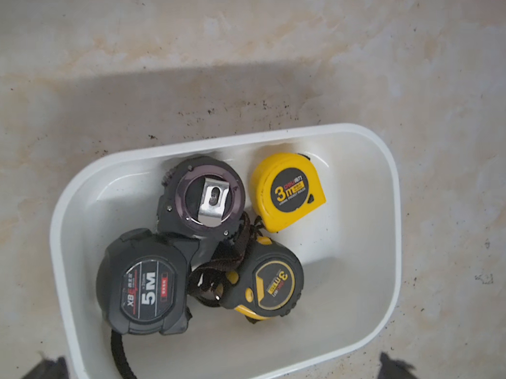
1. How much does the wrist need to advance for the fingertips to be even with the round yellow tape measure at [285, 186]? Report lengths in metres. A rough figure will do. Number only.
0.16
2. What advance is still needed to bring the fingertips level with the shallow white plastic tub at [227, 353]? Report lengths in metres. A rough figure will do. Number only.
0.10
3. How far do I need to slide sideways to line up with the round yellow tape measure at [285, 186]? Report lengths in metres. A rough figure will do. Number only. Count left as positive.
-0.06
4. Relative to where the hand is now, is the shallow white plastic tub left or right?
right
